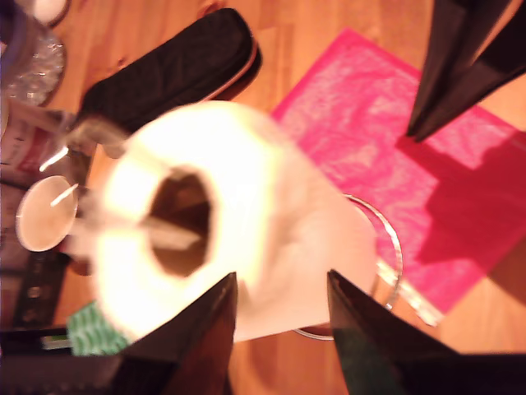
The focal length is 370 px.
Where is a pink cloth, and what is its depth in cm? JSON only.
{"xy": [449, 191], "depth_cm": 32.4}
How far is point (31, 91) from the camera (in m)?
0.538
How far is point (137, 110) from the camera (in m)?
0.431
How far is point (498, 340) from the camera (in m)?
0.286
